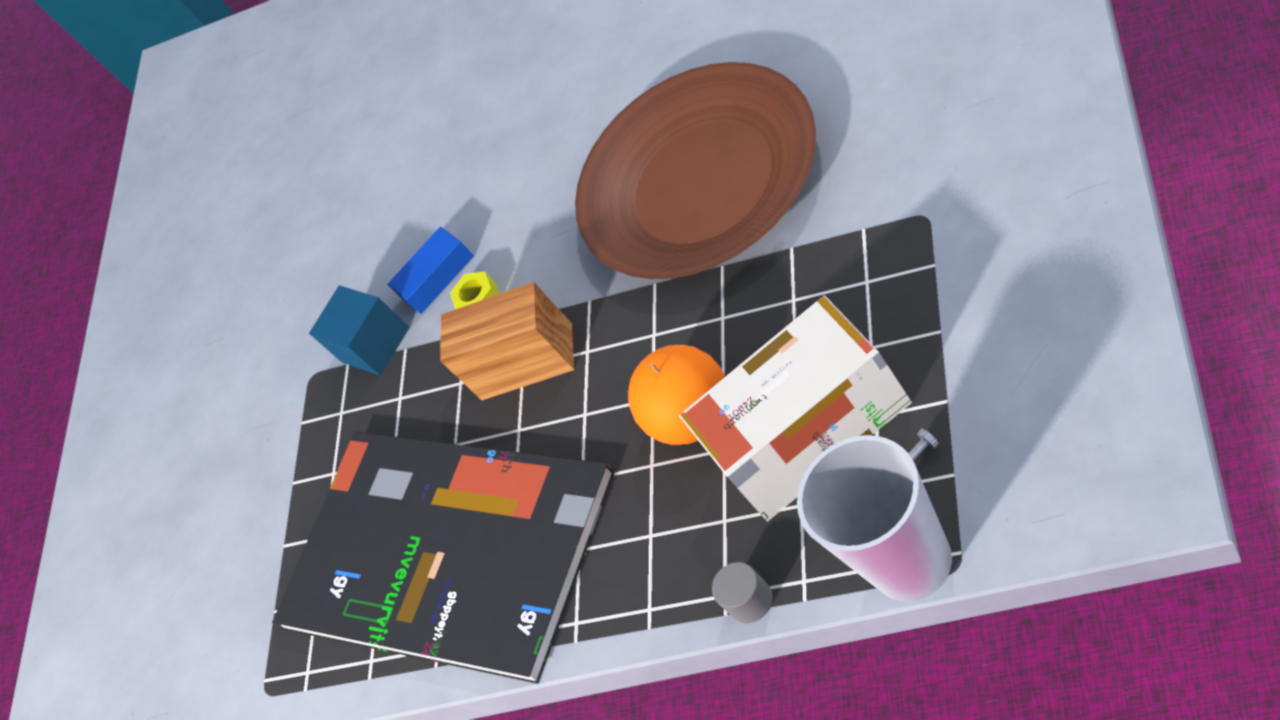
<question>Which is closest to the camera between point (838, 464) and point (798, 106)?</question>
<answer>Point (838, 464) is closest.</answer>
<question>Is point (872, 549) in excess of 400 millimeters from the lens? Return a boolean.</question>
<answer>true</answer>
<question>Compute the norm of the vector from the cylinder at (742, 592) to the block at (507, 341).</question>
<answer>About 269 millimeters, straight-line.</answer>
<question>Where along the depth axis is the cylinder at (742, 592), counting from the camera?</question>
<answer>I'd estimate 1056 millimeters.</answer>
